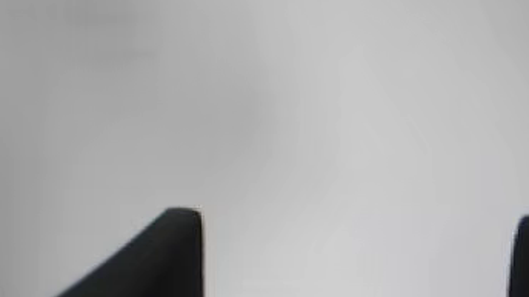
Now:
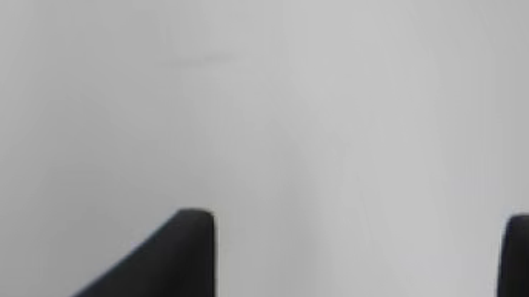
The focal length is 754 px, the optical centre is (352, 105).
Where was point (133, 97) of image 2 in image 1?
[43, 121]
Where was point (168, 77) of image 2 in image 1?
[83, 98]
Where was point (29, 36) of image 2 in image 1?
out of view
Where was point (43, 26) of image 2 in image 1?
out of view
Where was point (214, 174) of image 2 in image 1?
[133, 209]
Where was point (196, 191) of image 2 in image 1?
[113, 227]
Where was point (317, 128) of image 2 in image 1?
[245, 159]
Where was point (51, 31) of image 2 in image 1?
out of view
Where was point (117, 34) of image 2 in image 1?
[25, 46]
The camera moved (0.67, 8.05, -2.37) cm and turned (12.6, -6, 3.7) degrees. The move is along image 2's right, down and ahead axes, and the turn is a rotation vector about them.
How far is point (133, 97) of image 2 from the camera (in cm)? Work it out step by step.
Same point in image 1: (43, 121)
Lens distortion: small
With the camera's turn undone = (43, 121) rotated by (-12.6, 6, -3.7) degrees = (131, 304)
Parallax in y = 304 − 97 = 207 px
Pixels from centre = 304 − 105 = 199 px
Depth = (focal length × move down − pixels from centre × move ahead) ÷ parallax = (754 × 8.05 − 199 × (-2.37)) ÷ 207 = (6069.7 − (-471.63)) ÷ 207 = 6541.33 ÷ 207 = 31.6 cm
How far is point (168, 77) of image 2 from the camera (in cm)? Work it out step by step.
Same point in image 1: (83, 98)
Lens distortion: small
With the camera's turn undone = (83, 98) rotated by (-12.6, 6, -3.7) degrees = (169, 279)
Parallax in y = 279 − 77 = 202 px
Pixels from centre = 279 − 105 = 174 px
Depth = (focal length × move down − pixels from centre × move ahead) ÷ parallax = (754 × 8.05 − 174 × (-2.37)) ÷ 202 = (6069.7 − (-412.38)) ÷ 202 = 6482.08 ÷ 202 = 32.1 cm
